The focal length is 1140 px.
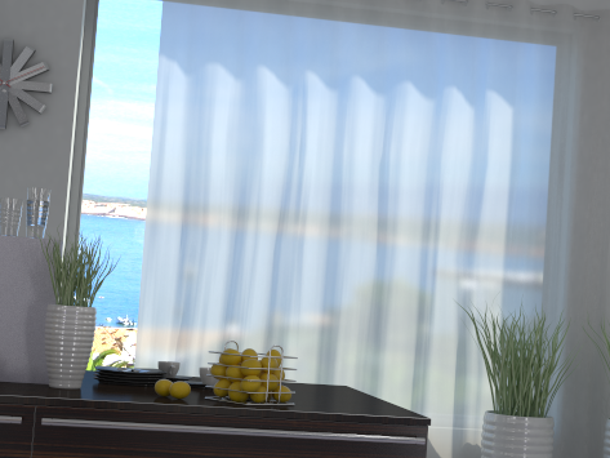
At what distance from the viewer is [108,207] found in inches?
264

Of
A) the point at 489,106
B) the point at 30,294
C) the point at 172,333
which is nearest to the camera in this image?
the point at 30,294

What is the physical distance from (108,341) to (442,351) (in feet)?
6.43

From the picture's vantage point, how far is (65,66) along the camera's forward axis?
21.2 ft

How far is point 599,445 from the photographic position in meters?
6.89

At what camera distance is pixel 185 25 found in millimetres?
6631

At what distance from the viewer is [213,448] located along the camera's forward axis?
3.14 meters

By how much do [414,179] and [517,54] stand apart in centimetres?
100

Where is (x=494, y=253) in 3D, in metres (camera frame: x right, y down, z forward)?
(1.14, 0.15, 6.85)

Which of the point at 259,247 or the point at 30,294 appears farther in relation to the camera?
the point at 259,247

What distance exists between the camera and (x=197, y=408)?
314 cm

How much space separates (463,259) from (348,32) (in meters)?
1.51

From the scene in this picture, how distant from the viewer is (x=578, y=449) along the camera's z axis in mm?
6832

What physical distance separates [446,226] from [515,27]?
128 cm

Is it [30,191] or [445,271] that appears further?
[445,271]

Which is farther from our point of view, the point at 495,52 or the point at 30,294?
the point at 495,52

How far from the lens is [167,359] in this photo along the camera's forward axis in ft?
21.3

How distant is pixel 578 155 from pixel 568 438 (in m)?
1.72

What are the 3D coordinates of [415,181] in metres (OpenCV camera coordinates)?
(0.66, -0.28, 6.78)

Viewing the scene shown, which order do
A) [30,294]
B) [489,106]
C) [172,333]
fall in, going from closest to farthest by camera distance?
[30,294] → [172,333] → [489,106]

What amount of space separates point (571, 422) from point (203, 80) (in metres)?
3.00

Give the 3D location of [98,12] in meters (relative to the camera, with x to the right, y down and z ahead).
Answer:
(-1.21, -1.28, 6.78)

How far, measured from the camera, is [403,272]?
6759 millimetres
